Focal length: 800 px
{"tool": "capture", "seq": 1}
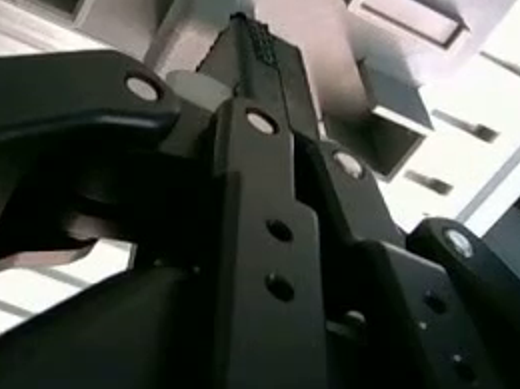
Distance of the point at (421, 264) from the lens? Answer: 10.6 cm.
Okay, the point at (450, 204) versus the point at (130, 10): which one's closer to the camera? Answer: The nearer one is the point at (130, 10).
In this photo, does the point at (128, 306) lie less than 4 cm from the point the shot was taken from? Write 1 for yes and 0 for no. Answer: 0
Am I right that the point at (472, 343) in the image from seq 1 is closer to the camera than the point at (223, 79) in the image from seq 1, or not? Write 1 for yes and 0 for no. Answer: 1
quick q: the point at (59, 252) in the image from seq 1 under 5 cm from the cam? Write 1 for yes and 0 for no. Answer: 0
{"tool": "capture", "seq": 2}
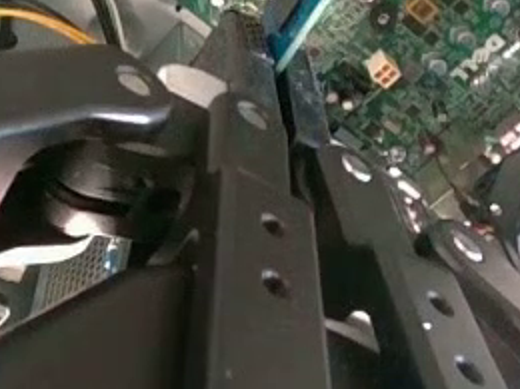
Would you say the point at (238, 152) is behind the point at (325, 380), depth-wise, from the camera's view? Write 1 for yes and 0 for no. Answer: 1
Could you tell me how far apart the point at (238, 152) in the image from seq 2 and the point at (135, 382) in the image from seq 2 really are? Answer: Somewhere around 4.4 cm.
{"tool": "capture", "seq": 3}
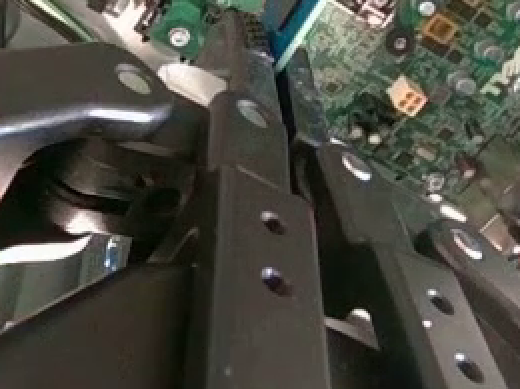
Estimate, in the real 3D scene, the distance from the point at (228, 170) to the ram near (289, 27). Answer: It's about 6.4 cm.
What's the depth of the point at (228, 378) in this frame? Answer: Roughly 7.0 cm from the viewpoint.
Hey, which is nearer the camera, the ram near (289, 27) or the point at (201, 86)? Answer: The point at (201, 86) is closer to the camera.
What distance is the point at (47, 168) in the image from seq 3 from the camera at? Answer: 10.8 cm from the camera.
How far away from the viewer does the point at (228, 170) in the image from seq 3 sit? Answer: Close to 10.0 cm.
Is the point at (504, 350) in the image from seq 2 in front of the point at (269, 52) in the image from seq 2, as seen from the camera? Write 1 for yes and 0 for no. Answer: 1
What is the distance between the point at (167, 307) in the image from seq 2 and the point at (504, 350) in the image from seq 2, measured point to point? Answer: Straight line: 5.0 cm.
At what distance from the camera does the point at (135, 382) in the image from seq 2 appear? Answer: Somewhere near 7.4 cm.
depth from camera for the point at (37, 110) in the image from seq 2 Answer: I'd say 9.5 cm.
